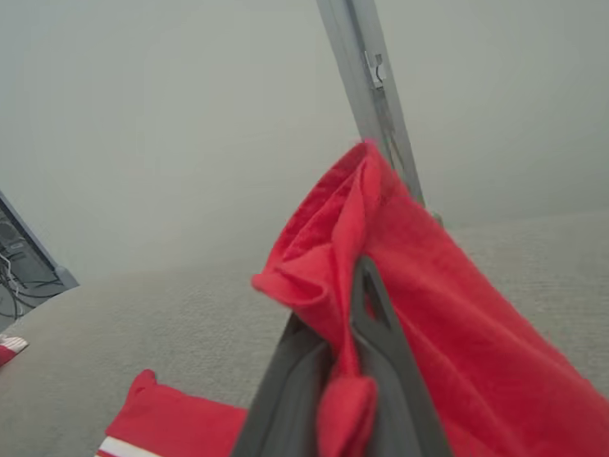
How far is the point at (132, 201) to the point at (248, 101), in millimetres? 409
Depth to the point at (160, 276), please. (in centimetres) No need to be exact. 55
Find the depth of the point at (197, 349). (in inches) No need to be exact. 14
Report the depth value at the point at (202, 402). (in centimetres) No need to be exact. 27
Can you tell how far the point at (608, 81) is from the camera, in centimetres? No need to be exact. 48
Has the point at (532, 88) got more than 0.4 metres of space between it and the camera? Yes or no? Yes
